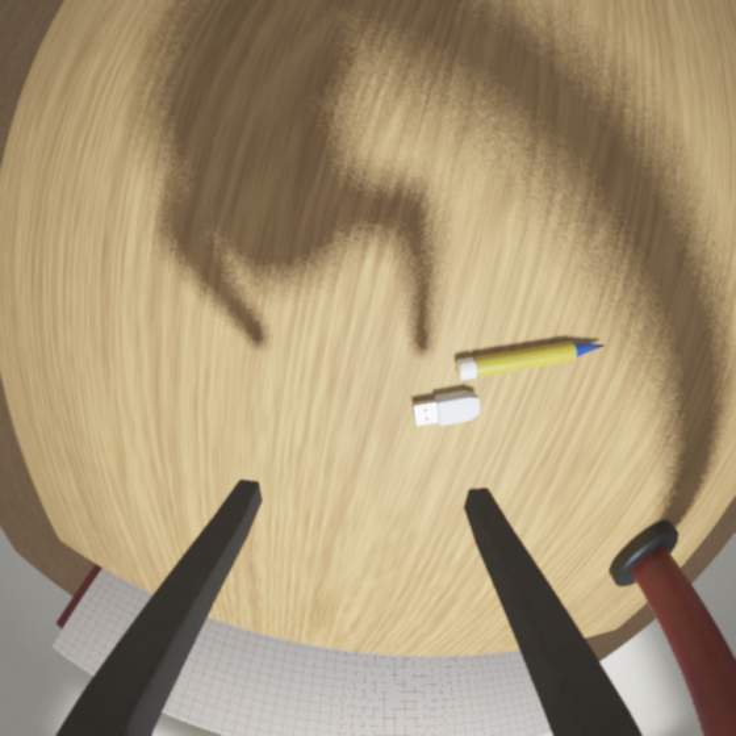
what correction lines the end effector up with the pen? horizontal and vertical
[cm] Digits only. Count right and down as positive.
7.9, -2.7
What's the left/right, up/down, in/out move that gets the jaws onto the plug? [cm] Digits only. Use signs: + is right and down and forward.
4.2, 0.0, 6.9
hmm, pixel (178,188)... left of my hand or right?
left
